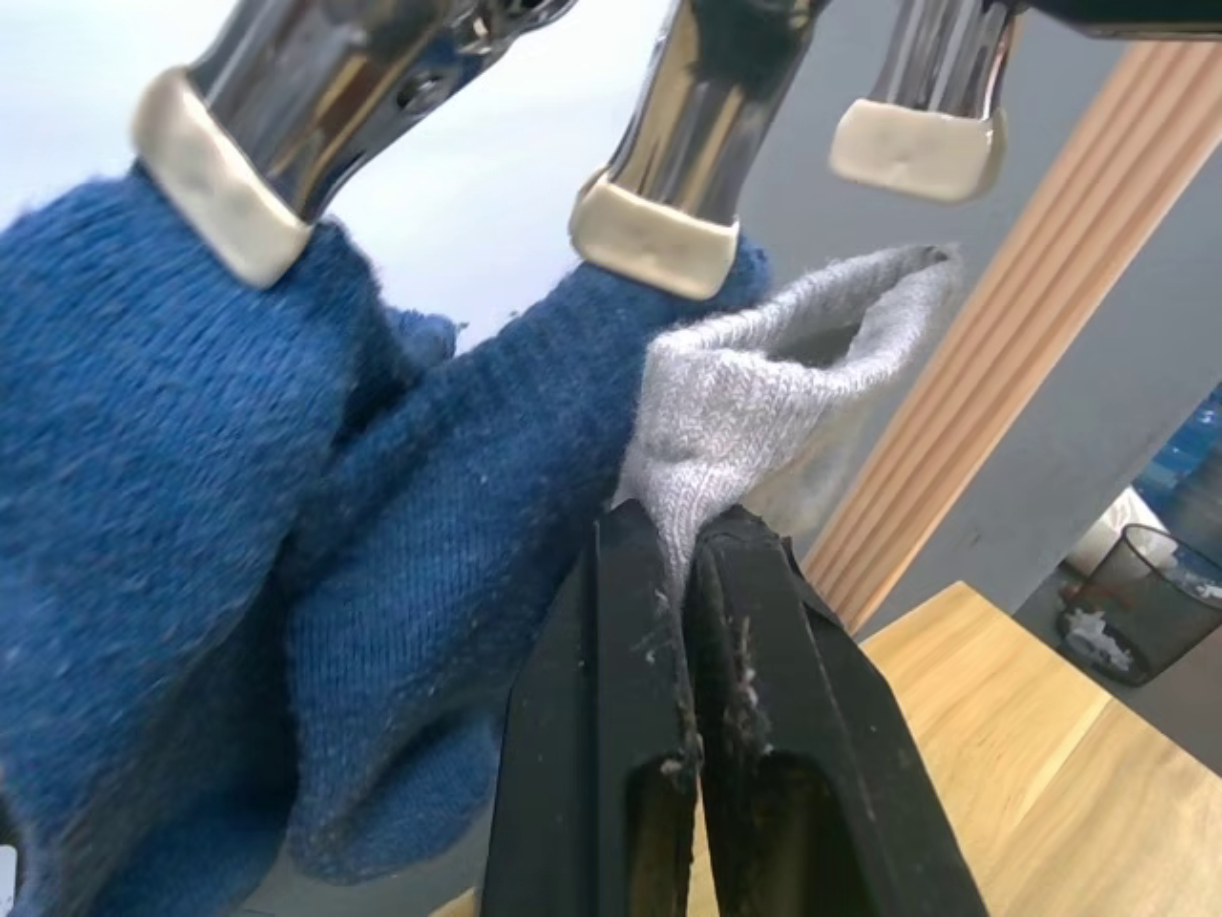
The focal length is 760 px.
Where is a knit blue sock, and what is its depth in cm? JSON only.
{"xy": [468, 495], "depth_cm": 8.8}
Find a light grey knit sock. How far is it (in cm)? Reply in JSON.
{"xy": [749, 419], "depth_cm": 8.2}
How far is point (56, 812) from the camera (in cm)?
7.3
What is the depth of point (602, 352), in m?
0.09
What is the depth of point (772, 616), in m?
0.07
